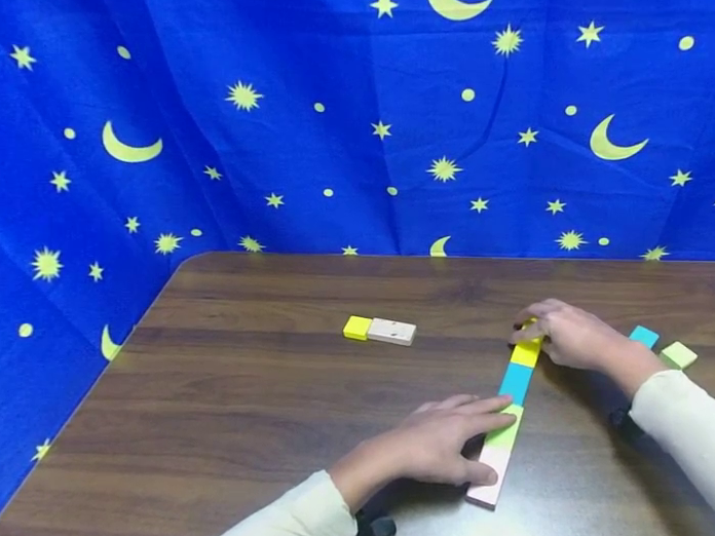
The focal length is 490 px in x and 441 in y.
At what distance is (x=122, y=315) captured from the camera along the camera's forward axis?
71.8 centimetres

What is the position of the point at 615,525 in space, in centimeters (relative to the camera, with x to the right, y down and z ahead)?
(24.0, 27.0, 42.6)

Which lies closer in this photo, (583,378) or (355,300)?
(583,378)

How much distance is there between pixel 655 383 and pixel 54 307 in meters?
0.629

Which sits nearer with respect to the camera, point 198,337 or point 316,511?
point 316,511

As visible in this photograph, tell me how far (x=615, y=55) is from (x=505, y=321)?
377 mm

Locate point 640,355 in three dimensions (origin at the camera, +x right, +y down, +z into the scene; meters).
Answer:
(0.282, 0.098, 0.450)

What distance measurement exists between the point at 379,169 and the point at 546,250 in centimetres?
29.3

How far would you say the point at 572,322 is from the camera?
1.669 feet

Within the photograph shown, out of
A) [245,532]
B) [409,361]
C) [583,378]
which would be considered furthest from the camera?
[409,361]

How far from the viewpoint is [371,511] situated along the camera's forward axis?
1.464ft

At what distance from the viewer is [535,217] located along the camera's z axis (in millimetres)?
683

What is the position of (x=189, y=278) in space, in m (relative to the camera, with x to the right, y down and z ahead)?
(-0.259, 0.019, 0.811)

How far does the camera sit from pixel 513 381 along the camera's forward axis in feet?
1.806

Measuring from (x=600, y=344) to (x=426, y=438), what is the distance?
0.703 ft

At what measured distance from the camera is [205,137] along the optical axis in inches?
25.91

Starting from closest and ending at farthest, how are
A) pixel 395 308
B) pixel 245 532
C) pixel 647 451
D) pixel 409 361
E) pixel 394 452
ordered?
pixel 245 532
pixel 394 452
pixel 647 451
pixel 409 361
pixel 395 308

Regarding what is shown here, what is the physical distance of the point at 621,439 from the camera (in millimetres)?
484

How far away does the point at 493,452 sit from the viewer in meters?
0.488

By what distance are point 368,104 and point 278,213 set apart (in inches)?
9.67

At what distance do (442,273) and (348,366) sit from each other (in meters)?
0.220

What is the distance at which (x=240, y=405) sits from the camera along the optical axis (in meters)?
0.603

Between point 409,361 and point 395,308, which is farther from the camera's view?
point 395,308
